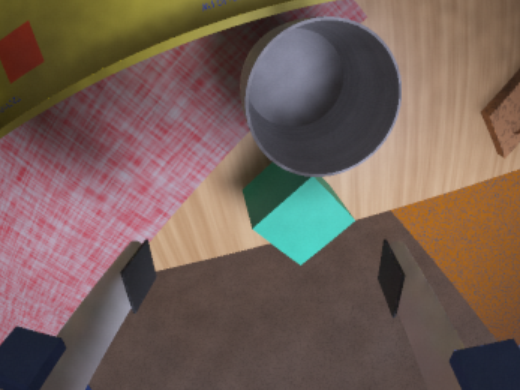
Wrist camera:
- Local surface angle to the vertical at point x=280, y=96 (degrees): 90
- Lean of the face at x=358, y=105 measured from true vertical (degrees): 7
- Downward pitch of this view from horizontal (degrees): 58
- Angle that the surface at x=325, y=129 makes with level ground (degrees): 81
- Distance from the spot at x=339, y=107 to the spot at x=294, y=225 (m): 0.069
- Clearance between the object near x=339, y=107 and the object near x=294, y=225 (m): 0.006
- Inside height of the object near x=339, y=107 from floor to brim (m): 0.049
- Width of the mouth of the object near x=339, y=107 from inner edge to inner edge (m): 0.063
